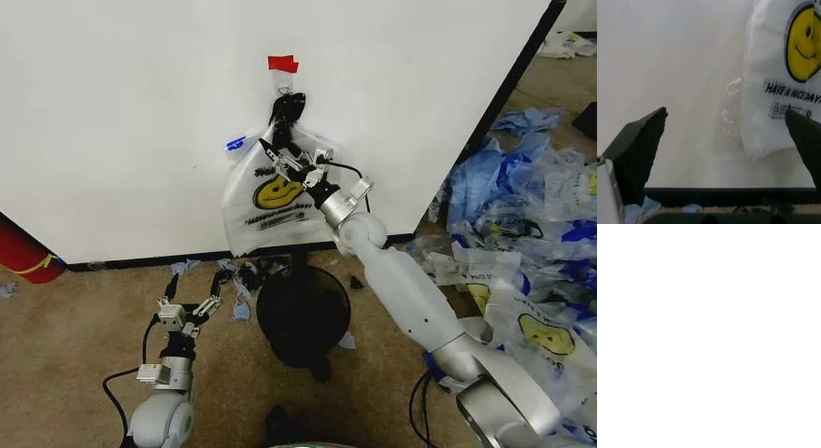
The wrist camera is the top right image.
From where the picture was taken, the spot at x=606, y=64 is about 0.322 meters away.
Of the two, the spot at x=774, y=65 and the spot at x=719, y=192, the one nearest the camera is the spot at x=774, y=65.
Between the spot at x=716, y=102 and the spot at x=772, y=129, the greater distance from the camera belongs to the spot at x=716, y=102.
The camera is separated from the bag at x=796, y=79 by 0.337 meters.
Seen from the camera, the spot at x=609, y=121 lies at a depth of 0.355 meters.
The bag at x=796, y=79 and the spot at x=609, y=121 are 0.439 meters apart.
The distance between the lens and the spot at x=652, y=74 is 0.340 meters.
